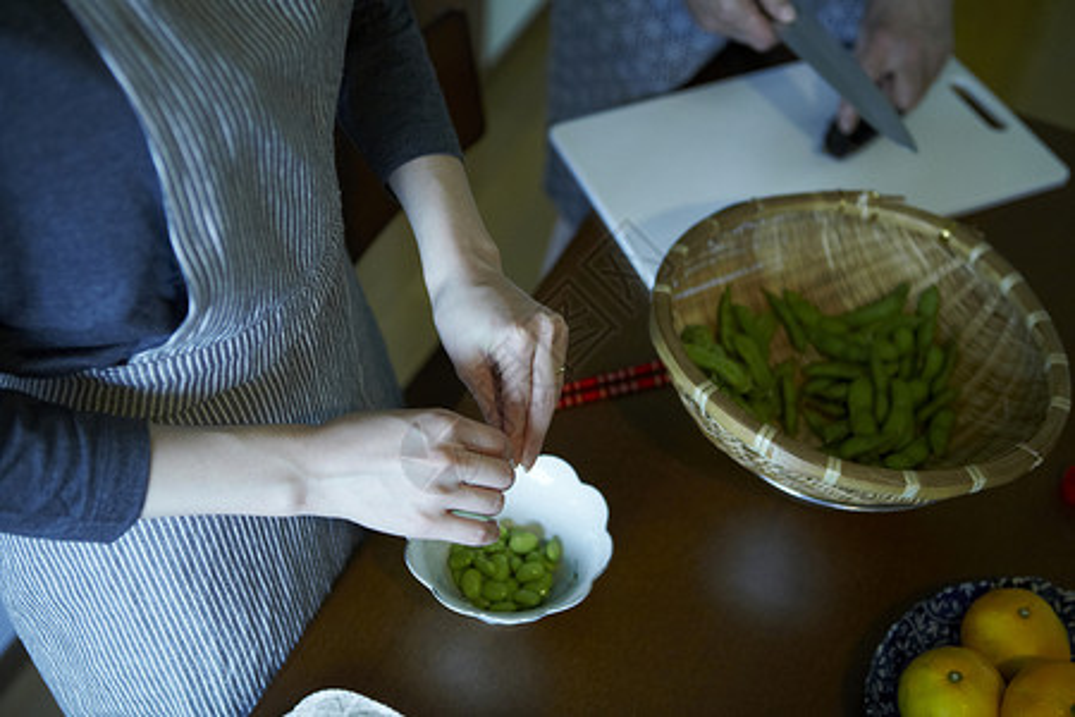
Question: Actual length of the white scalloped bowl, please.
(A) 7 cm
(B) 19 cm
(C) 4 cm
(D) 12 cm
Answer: (D) 12 cm

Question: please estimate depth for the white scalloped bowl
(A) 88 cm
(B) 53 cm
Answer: (A) 88 cm

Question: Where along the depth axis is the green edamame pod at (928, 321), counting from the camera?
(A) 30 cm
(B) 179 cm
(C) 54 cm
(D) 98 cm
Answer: (D) 98 cm

